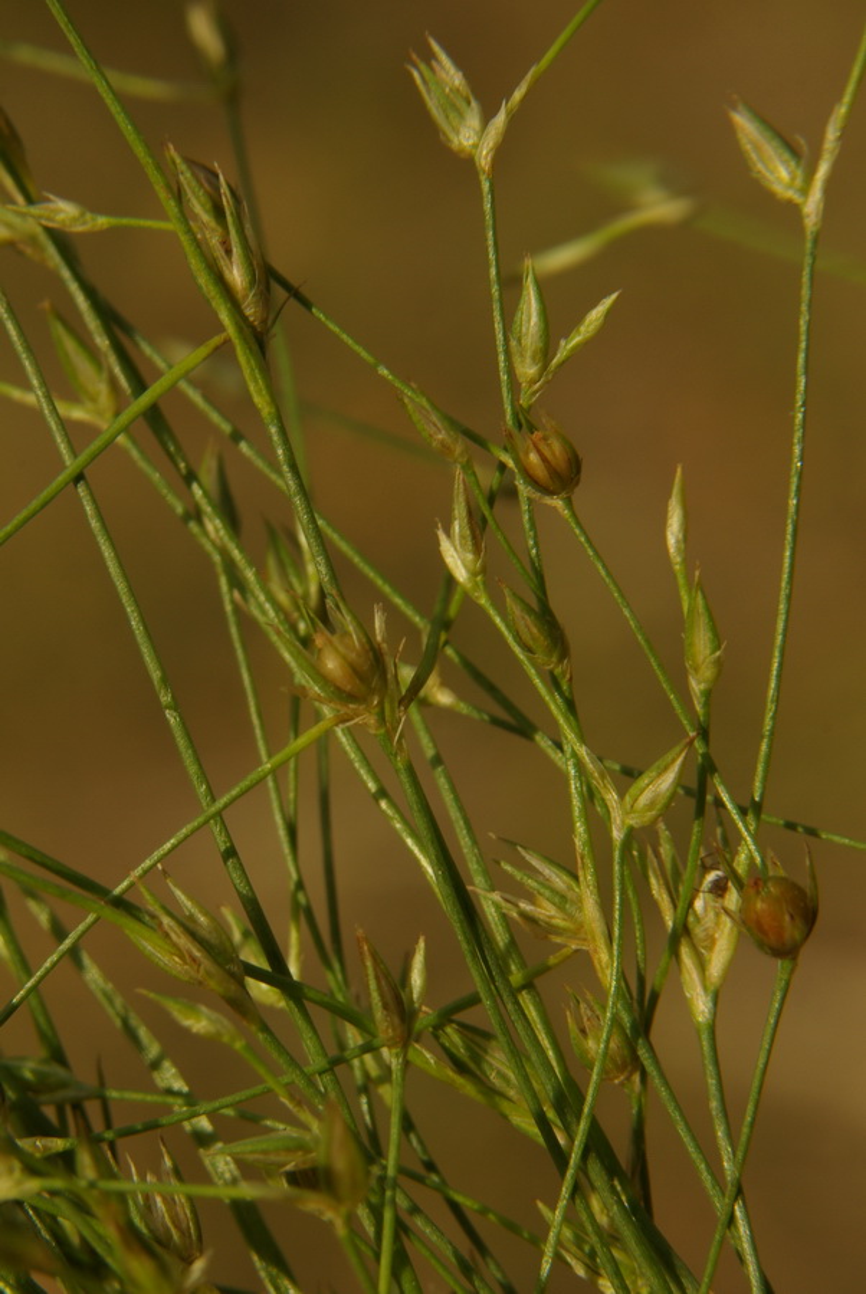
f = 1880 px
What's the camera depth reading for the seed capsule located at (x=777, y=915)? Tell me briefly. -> About 8.0 centimetres.
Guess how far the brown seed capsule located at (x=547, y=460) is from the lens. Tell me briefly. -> Around 8.7 centimetres.
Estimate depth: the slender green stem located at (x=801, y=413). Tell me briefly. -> I'd say 8.7 centimetres.
